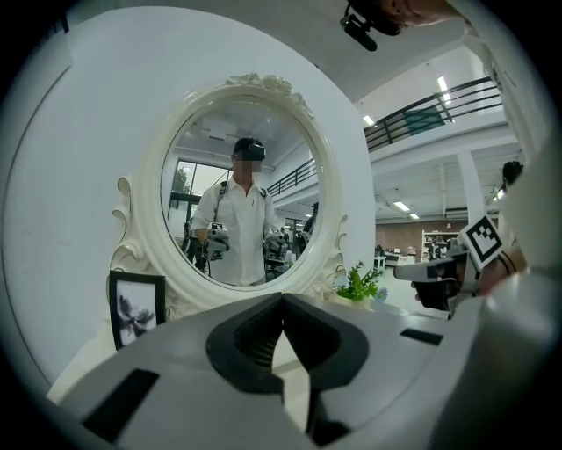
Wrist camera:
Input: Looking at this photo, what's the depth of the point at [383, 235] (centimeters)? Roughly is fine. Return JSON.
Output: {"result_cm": 513}
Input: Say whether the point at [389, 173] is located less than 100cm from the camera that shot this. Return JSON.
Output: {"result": false}
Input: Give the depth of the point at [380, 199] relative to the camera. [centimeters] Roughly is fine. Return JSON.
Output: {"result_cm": 344}
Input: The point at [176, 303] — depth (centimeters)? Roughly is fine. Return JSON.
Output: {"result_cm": 21}
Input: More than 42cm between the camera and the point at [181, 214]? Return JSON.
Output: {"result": false}
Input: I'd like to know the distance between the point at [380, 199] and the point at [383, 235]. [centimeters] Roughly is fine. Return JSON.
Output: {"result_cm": 265}
